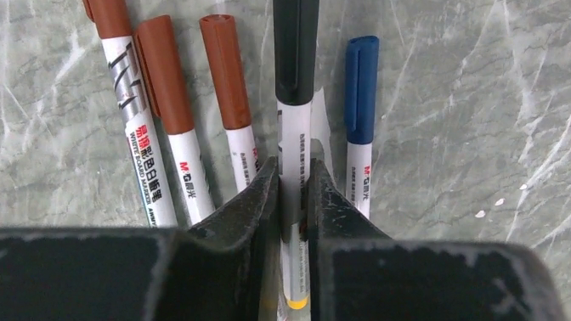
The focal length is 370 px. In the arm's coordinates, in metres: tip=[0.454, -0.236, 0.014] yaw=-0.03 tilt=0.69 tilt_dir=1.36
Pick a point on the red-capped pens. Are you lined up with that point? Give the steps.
Red-capped pens: at (165, 76)
Where the gripper would land, going straight down: (300, 164)
Offset right in the picture: about -0.049 m
Offset up in the picture: about 0.036 m
Picture right, in the arm's axes = (cos(yaw), sin(yaw)) = (cos(-0.03), sin(-0.03)) = (1.000, -0.030)
Picture up, in the arm's axes = (-sin(yaw), cos(yaw)) = (0.030, 1.000)
Move = offset right * picture right + offset up * picture up = -0.049 * (1.000, -0.030) + 0.036 * (0.030, 1.000) = (-0.048, 0.037) m
Goal = tip + move = (0.454, -0.236) + (-0.048, 0.037) = (0.406, -0.199) m
Length of the move = sqrt((-0.048)^2 + 0.037^2) = 0.061 m
Lined up (within 0.02 m)? 0.061 >= 0.02, so no
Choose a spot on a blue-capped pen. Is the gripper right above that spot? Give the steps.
Blue-capped pen: at (361, 85)
Where the gripper would land, going straight down: (300, 164)
Offset right in the picture: about 0.023 m
Offset up in the picture: about 0.032 m
Picture right, in the arm's axes = (cos(yaw), sin(yaw)) = (cos(-0.03), sin(-0.03)) = (1.000, -0.030)
Picture up, in the arm's axes = (-sin(yaw), cos(yaw)) = (0.030, 1.000)
Move = offset right * picture right + offset up * picture up = 0.023 * (1.000, -0.030) + 0.032 * (0.030, 1.000) = (0.024, 0.031) m
Goal = tip + move = (0.454, -0.236) + (0.024, 0.031) = (0.478, -0.205) m
Length of the move = sqrt(0.024^2 + 0.031^2) = 0.039 m
Lined up (within 0.02 m)? 0.039 >= 0.02, so no
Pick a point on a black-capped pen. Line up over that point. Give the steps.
Black-capped pen: at (297, 16)
Where the gripper would land, going straight down: (300, 164)
Offset right in the picture: about -0.006 m
Offset up in the picture: about 0.054 m
Picture right, in the arm's axes = (cos(yaw), sin(yaw)) = (cos(-0.03), sin(-0.03)) = (1.000, -0.030)
Picture up, in the arm's axes = (-sin(yaw), cos(yaw)) = (0.030, 1.000)
Move = offset right * picture right + offset up * picture up = -0.006 * (1.000, -0.030) + 0.054 * (0.030, 1.000) = (-0.004, 0.054) m
Goal = tip + move = (0.454, -0.236) + (-0.004, 0.054) = (0.450, -0.182) m
Length of the move = sqrt((-0.004)^2 + 0.054^2) = 0.054 m
Lined up to begin with (within 0.02 m)? 0.054 >= 0.02, so no
